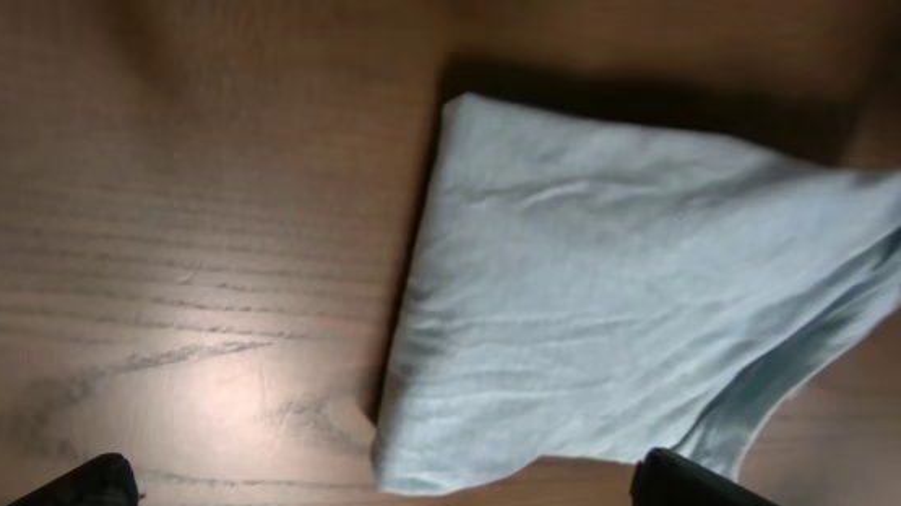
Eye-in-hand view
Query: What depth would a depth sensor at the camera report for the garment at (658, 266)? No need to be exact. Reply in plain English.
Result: From where the picture was taken, the garment at (658, 266) is about 9 inches away.
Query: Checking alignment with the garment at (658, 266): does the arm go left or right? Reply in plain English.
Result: For alignment with the garment at (658, 266), the direction of travel is right.
